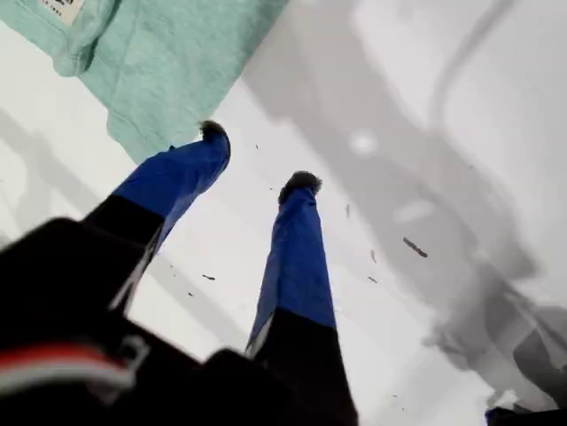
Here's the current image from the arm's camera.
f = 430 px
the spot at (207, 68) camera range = 22.4 cm
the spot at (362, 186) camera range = 22.2 cm
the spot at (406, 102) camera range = 19.1 cm
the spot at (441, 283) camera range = 23.3 cm
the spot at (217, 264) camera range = 30.5 cm
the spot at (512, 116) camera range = 17.7 cm
